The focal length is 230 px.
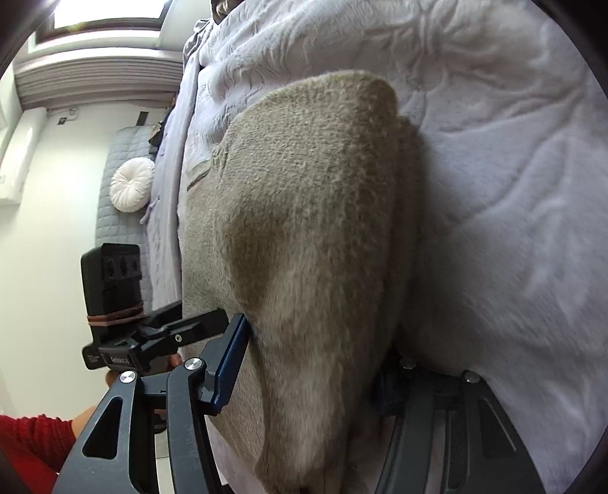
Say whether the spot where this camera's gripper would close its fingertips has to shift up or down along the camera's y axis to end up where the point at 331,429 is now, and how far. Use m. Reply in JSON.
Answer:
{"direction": "down", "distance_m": 0.031}

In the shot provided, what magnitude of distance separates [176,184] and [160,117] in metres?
1.548

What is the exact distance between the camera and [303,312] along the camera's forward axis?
0.077 metres

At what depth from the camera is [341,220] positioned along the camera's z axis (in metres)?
0.067

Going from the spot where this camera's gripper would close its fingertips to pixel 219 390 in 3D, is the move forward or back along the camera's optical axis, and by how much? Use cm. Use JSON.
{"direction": "back", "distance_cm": 5.7}

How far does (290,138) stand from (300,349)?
3.09 inches

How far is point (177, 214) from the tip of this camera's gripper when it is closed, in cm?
41.8

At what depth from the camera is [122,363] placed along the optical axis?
0.131 meters

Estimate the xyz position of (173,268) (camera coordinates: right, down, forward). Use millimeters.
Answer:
(-268, 21, 440)

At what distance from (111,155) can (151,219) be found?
2.403 ft

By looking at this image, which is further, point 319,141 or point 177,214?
point 177,214

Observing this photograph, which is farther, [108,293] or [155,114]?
[155,114]

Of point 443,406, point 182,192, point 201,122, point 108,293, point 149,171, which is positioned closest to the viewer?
point 443,406

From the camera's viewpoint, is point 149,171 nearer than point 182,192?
No

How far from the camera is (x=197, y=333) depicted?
16.3 cm

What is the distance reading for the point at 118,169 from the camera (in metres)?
1.075

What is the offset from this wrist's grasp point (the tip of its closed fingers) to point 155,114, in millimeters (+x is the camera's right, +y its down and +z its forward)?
(-1157, -1181, 1204)

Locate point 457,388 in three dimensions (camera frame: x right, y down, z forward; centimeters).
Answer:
(5.9, 5.0, 6.4)

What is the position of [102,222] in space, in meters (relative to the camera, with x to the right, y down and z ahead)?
(-1.276, -0.229, 1.090)

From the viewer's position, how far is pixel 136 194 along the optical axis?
1.088 meters

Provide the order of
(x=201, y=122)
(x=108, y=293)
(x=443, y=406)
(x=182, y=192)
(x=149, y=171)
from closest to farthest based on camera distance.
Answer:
(x=443, y=406) → (x=108, y=293) → (x=201, y=122) → (x=182, y=192) → (x=149, y=171)

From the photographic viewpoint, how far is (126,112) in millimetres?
1192

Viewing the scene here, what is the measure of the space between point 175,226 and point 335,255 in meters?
0.455

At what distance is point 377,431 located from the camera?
84 mm

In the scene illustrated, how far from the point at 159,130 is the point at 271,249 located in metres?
1.570

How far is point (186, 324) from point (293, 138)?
0.507 feet

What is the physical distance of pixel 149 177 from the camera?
3.589 feet
